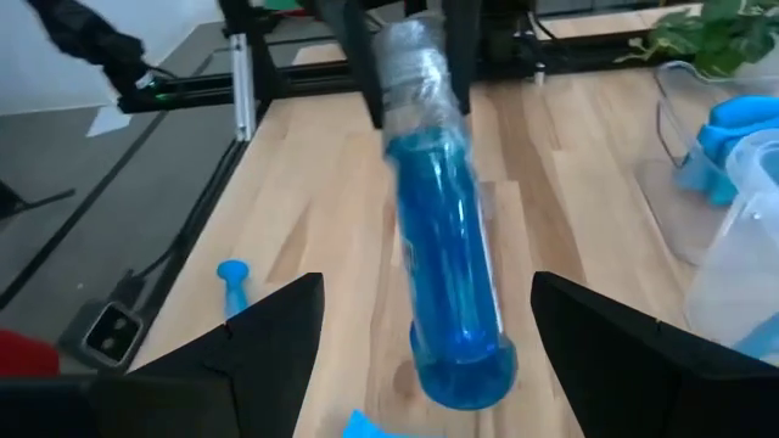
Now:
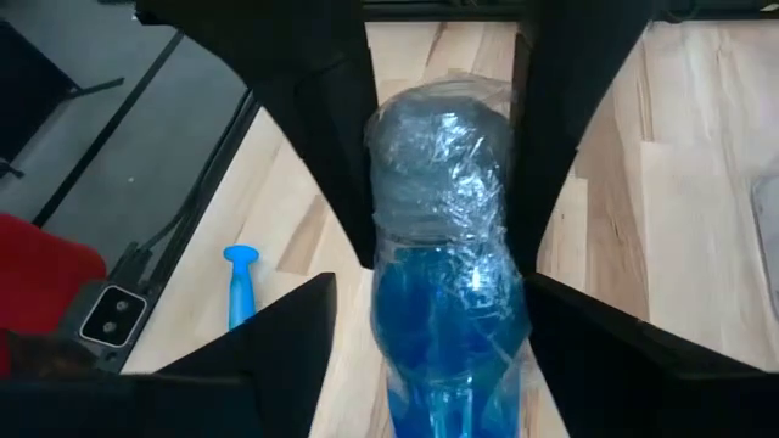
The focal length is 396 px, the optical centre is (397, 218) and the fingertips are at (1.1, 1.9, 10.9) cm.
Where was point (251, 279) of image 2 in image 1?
[245, 288]
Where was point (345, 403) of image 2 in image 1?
[339, 380]
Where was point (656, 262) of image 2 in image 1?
[580, 230]
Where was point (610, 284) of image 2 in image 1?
[549, 250]
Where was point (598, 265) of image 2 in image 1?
[537, 239]
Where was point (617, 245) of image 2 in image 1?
[549, 223]
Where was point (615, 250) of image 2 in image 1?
[548, 226]
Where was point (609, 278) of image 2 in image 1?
[547, 246]
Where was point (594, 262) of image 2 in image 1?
[534, 236]
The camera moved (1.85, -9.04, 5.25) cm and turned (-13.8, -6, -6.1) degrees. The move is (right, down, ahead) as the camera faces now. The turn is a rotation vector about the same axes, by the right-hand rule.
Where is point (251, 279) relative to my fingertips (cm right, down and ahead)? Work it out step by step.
Same point in image 1: (245, 288)
Lens distortion: small
Corrected for the turn = (245, 288) rotated by (13.8, 6, 6.1) degrees = (291, 178)
Disparity in y = 178 - 279 = -101 px
Pixels from centre = 178 - 218 = -40 px
Depth = (focal length * move down - pixels from centre * move ahead) / disparity = (396 * (-9.04) - (-40) * 5.25) / (-101) = (-3579.84 - (-210)) / (-101) = -3369.84 / (-101) = 33.4 cm
Right of the camera = (x - centre x) * depth / focal length = (251 - 397) * 33.4 / 396 = -12.3 cm
Down from the camera = (y - centre y) * depth / focal length = (279 - 218) * 33.4 / 396 = 5.1 cm
From the fingertips = (right, down, depth) - fingertips = (-12.3, 5.1, 33.4) - (1.1, 1.9, 10.9) = (-13.4, 3.2, 22.5) cm
Between the fingers? no
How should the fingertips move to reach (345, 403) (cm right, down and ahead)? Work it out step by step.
Same point in image 1: (339, 380)
Lens distortion: small
Corrected for the turn = (339, 380) rotated by (13.8, 6, 6.1) degrees = (373, 271)
Disparity in y = 271 - 403 = -132 px
Pixels from centre = 271 - 218 = 53 px
Depth = (focal length * move down - pixels from centre * move ahead) / disparity = (396 * (-9.04) - 53 * 5.25) / (-132) = (-3579.84 - 278.25) / (-132) = -3858.09 / (-132) = 29.2 cm
Right of the camera = (x - centre x) * depth / focal length = (345 - 397) * 29.2 / 396 = -3.8 cm
Down from the camera = (y - centre y) * depth / focal length = (403 - 218) * 29.2 / 396 = 13.6 cm
From the fingertips = (right, down, depth) - fingertips = (-3.8, 13.6, 29.2) - (1.1, 1.9, 10.9) = (-4.9, 11.7, 18.3) cm
Between the fingers? no
